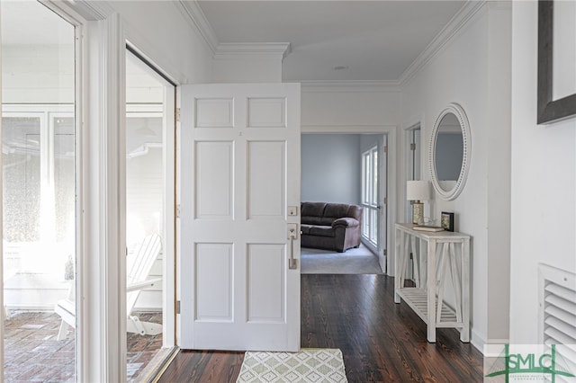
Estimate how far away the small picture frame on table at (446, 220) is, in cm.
348.4
